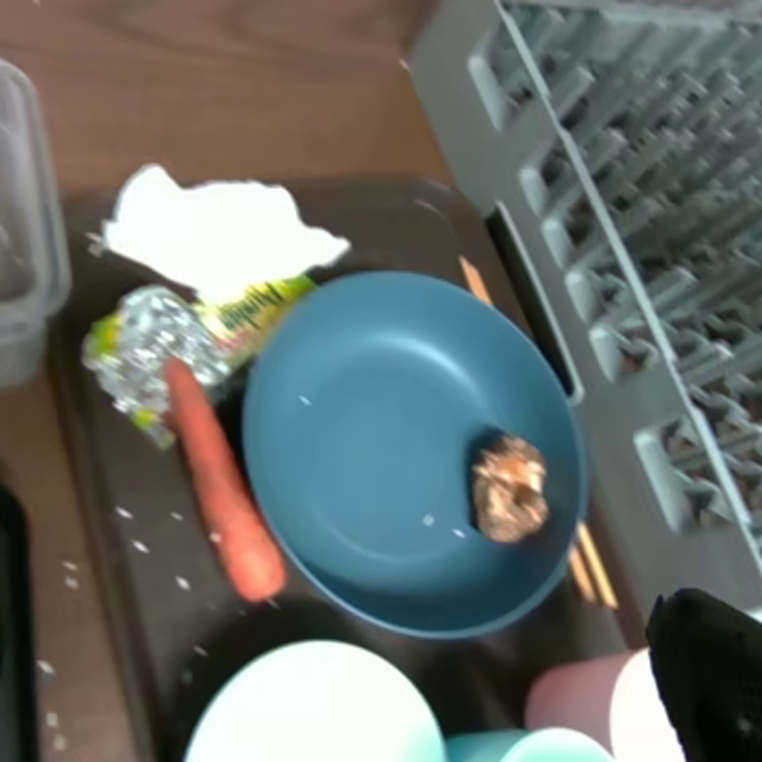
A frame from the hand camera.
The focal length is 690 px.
The blue plate has a width of 0.20 m.
Between the blue plate and the brown tray, the one that lies farther from the camera is the blue plate.
